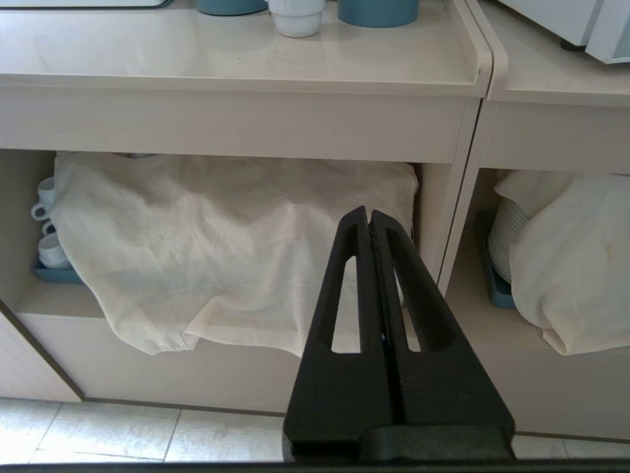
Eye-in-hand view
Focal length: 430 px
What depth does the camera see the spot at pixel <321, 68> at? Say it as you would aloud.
Forty-eight centimetres.

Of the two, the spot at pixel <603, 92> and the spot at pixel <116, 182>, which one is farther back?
The spot at pixel <116, 182>.

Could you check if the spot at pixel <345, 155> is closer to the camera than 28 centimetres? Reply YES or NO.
NO.

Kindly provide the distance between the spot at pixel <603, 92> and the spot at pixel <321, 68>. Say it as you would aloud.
Thirty centimetres.

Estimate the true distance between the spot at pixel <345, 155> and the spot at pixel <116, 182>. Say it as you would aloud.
Fifty-two centimetres.

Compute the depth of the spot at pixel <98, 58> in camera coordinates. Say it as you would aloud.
Fifty-two centimetres.

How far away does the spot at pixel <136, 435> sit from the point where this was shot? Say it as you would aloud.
One hundred six centimetres.

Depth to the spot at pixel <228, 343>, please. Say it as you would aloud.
Eighty-one centimetres.

